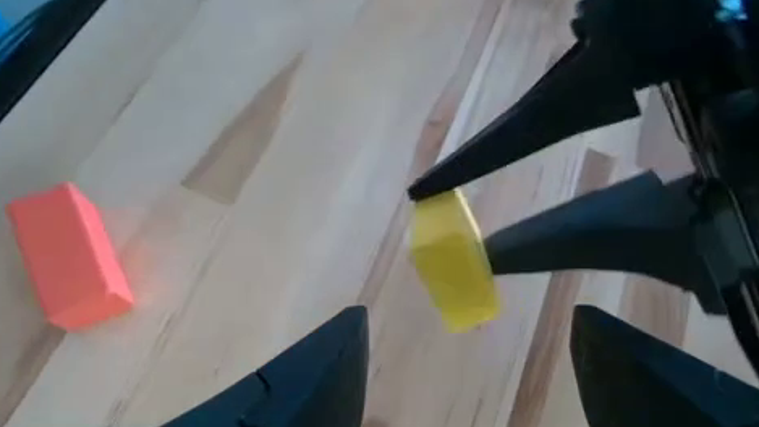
If the red block at <65, 245> and the yellow block at <445, 245> were accidentally swapped, on which side of the yellow block at <445, 245> would the red block at <65, 245> then be, left or right? -> Right
To stop the yellow block at <445, 245> from being pushed sideways into the red block at <65, 245>, which side of the yellow block at <445, 245> should a stopper go on, right or left, as the camera sees it? -> Left
If a grayscale depth render shows close things white and distant things black, which would be blacker, the yellow block at <445, 245> or the red block at <65, 245>? -> The red block
